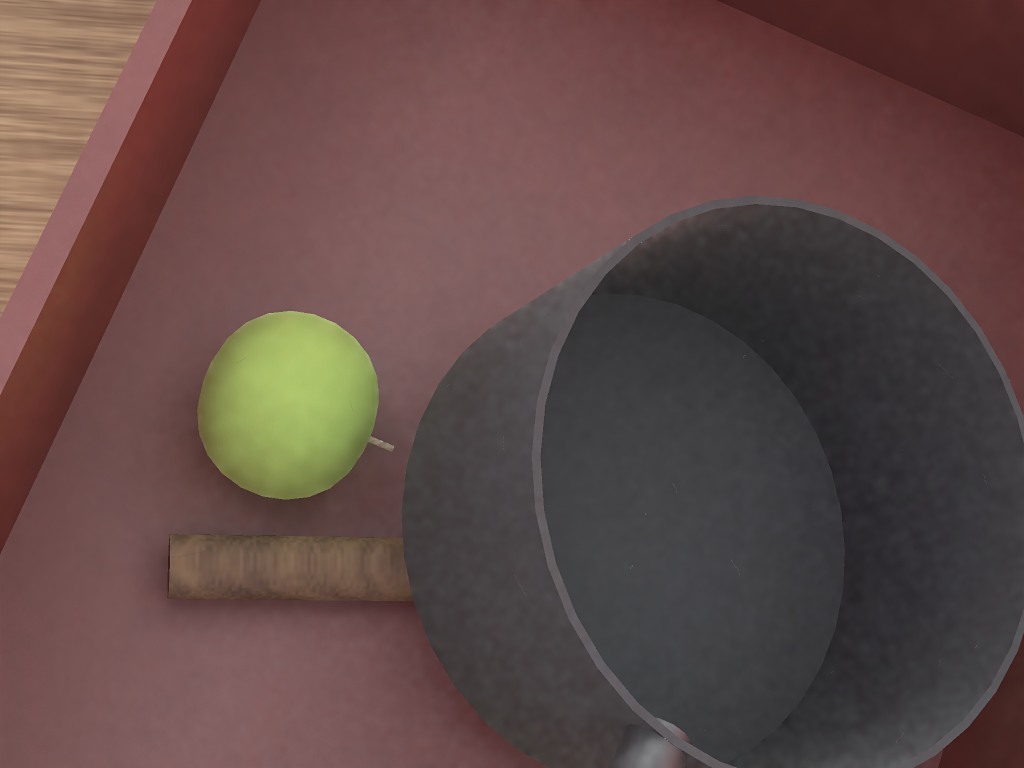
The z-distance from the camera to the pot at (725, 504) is 0.752 m.
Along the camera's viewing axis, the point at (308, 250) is 0.790 m out.
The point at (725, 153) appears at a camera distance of 0.841 m.
